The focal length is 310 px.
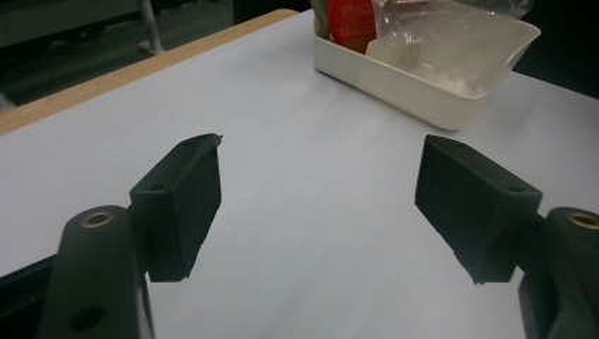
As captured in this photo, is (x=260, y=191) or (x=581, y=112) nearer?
(x=260, y=191)

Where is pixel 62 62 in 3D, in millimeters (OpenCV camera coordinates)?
(-1258, -567, 1622)

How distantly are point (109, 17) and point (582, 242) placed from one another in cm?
189.7

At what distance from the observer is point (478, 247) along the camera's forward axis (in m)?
0.08

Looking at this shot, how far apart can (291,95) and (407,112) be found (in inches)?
5.56

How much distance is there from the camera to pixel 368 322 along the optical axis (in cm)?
20.0

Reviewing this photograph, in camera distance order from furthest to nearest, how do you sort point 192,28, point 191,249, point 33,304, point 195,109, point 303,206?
1. point 192,28
2. point 195,109
3. point 303,206
4. point 191,249
5. point 33,304

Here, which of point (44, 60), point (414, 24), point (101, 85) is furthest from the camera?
point (44, 60)

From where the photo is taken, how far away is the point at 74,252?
0.06m

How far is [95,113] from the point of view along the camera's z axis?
33.0 centimetres

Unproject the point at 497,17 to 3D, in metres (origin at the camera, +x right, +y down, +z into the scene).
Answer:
(0.238, -0.180, 0.361)

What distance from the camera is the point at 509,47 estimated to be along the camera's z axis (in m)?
0.37

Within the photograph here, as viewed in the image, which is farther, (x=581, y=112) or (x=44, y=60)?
(x=44, y=60)

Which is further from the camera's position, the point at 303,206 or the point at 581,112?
the point at 581,112

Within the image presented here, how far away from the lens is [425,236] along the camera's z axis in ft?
0.82

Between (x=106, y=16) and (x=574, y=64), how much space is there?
179.6cm

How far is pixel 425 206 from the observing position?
0.10 meters

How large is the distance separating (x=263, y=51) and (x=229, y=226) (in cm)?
30.8

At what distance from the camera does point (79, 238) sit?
0.217ft

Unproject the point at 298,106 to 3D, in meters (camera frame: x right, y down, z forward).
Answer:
(0.001, -0.074, 0.362)

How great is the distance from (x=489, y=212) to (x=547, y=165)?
32.8 cm

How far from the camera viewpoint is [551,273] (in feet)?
0.20

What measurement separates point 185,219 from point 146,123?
285 millimetres
